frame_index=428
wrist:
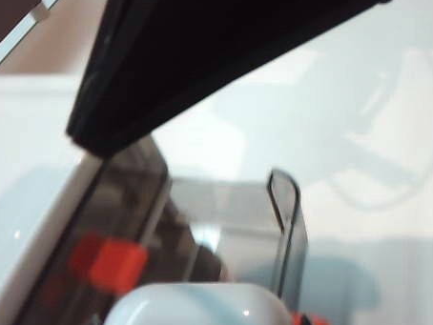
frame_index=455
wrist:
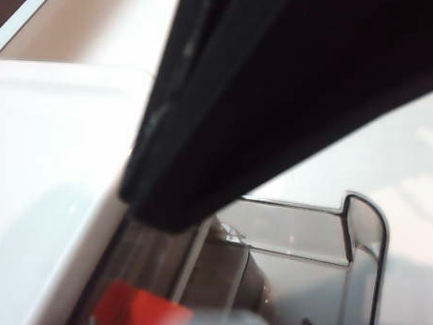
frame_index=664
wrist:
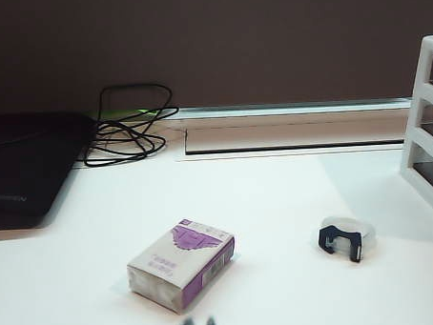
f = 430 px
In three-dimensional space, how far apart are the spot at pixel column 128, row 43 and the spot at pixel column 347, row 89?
13.3 inches.
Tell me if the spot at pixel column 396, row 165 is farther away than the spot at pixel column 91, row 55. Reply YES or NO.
NO.
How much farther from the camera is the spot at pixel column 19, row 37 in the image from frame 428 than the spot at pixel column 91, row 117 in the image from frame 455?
17.9 inches.
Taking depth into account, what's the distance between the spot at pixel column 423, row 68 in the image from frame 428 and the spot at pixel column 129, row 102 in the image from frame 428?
12.4 inches.
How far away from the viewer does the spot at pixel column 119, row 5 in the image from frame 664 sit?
23.5 inches.
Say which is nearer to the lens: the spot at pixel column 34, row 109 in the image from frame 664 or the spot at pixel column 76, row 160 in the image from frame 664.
The spot at pixel column 76, row 160 in the image from frame 664.
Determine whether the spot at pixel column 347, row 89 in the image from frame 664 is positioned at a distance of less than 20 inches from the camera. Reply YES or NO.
NO.
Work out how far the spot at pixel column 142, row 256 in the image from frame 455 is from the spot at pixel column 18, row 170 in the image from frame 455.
1.7 inches.
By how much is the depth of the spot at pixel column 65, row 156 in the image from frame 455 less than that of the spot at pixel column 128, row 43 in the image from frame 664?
19.6 inches.
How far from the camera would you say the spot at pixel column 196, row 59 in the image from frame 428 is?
4.3 inches.
